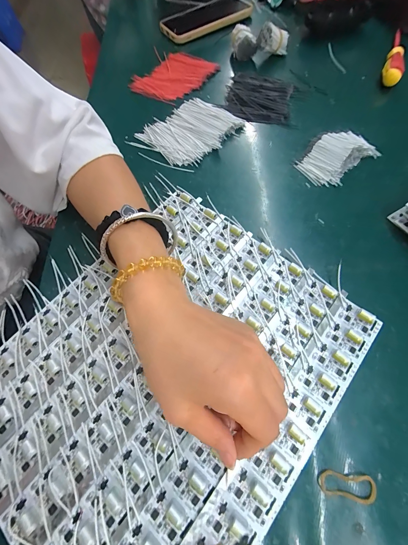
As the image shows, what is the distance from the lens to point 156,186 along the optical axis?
300 mm

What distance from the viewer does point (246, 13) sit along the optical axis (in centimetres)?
48.0

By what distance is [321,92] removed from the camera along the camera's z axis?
379mm

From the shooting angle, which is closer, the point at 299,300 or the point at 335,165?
the point at 299,300

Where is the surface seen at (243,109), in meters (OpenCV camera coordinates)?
(0.056, -0.234, 0.357)

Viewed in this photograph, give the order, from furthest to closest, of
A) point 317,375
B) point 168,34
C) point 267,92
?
point 168,34
point 267,92
point 317,375

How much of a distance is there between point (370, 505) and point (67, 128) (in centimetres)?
36.8

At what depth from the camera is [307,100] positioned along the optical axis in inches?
14.53

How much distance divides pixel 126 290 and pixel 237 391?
0.09 m

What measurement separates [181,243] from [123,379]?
0.14 metres

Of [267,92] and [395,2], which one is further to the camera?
[395,2]

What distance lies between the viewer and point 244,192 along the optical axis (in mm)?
282

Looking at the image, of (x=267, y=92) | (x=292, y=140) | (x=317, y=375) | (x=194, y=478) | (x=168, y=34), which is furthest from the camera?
(x=168, y=34)

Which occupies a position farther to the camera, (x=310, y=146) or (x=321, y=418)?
(x=310, y=146)

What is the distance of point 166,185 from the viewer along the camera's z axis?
299 millimetres

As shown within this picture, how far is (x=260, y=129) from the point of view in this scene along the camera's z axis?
343mm

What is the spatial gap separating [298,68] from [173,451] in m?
0.56

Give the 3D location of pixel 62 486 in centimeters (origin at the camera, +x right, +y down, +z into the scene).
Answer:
(-9.8, 14.9, 17.3)

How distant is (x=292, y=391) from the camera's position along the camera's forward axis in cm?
19.6

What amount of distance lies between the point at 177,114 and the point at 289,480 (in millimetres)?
419

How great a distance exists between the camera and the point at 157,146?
0.33 m

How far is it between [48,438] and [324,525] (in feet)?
0.67

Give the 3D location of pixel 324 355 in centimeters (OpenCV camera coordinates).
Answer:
(10.1, 6.9, 20.7)
